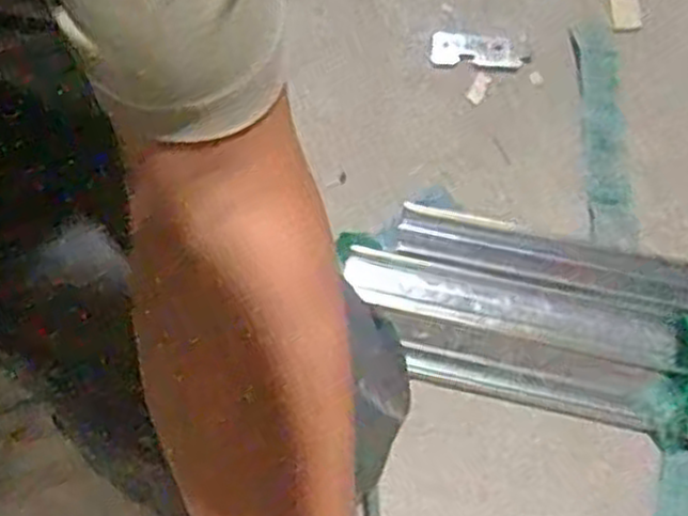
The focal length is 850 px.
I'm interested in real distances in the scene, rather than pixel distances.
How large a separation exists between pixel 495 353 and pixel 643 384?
4.82 inches

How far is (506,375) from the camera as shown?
745mm

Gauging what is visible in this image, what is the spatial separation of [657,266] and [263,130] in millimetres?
584

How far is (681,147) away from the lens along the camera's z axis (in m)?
1.060

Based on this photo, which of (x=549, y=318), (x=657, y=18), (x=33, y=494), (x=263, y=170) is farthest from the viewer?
(x=657, y=18)

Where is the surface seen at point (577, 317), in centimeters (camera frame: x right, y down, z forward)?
(20.3, 5.3, 76.4)

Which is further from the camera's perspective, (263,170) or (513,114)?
(513,114)

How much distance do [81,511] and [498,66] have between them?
0.572 meters

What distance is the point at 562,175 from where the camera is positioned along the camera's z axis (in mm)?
839

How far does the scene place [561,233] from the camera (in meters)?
0.808

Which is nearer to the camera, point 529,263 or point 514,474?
point 514,474

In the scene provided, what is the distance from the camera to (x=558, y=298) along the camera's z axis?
0.769 metres

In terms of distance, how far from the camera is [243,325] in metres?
0.315

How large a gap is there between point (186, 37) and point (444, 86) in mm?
616

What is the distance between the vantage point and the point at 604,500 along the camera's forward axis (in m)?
0.713

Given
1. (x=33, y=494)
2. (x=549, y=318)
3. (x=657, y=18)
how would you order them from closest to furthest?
1. (x=33, y=494)
2. (x=549, y=318)
3. (x=657, y=18)

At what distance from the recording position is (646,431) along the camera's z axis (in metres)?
0.727

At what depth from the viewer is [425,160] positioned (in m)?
0.812

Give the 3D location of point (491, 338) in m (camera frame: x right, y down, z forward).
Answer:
(0.129, 0.070, 0.756)

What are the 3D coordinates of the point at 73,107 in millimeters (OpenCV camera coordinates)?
(-155, -87, 475)

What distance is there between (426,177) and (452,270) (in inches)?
3.72

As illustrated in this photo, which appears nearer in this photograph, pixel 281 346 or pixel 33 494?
pixel 281 346

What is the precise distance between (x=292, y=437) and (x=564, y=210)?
561 mm
